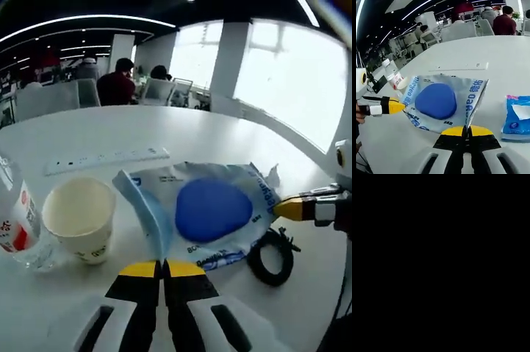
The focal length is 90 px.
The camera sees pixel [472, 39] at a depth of 0.764m.
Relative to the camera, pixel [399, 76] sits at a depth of 0.325m.
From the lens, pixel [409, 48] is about 4.416m away.
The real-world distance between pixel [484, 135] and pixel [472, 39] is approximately 0.884m.
